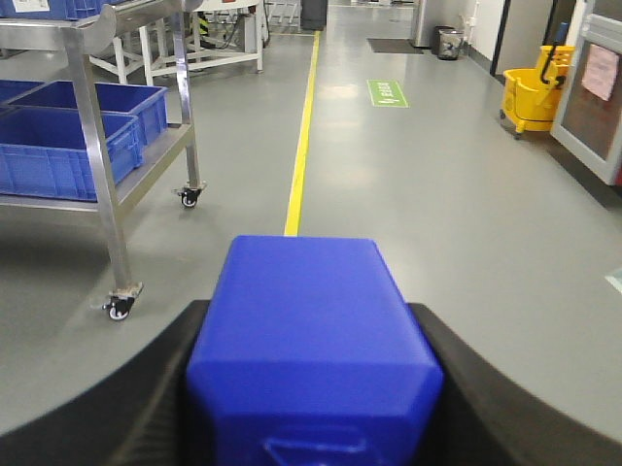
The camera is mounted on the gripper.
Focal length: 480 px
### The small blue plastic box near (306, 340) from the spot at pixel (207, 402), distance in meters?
0.02 m

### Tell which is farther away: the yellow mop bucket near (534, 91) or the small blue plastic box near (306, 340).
The yellow mop bucket

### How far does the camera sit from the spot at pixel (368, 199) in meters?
2.28 m

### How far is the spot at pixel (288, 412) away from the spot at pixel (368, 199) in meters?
2.22 m

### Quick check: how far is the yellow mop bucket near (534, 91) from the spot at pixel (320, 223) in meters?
1.69 m

